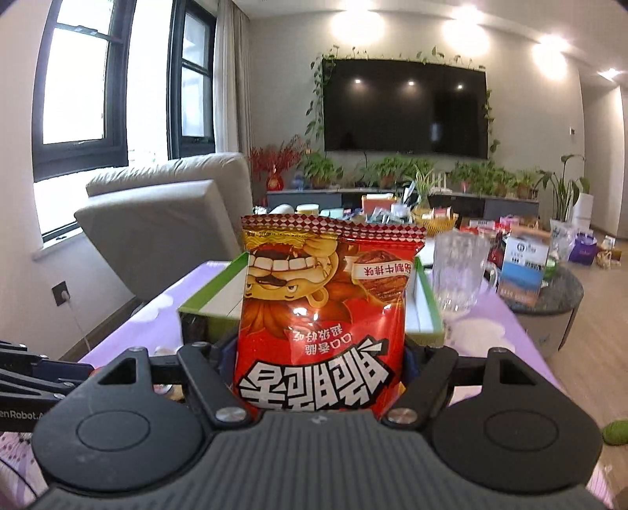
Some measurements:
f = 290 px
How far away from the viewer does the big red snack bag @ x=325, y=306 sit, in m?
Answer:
Approx. 0.110 m.
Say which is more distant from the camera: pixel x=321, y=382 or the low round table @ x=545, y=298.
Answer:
The low round table @ x=545, y=298.
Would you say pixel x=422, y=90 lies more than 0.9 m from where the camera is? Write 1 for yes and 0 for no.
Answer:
1
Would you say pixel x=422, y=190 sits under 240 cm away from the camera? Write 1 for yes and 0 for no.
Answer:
1
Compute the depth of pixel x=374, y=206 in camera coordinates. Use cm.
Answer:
Approx. 134.5 cm.
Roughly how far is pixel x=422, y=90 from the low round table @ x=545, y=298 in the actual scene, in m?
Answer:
Approx. 2.232 m.
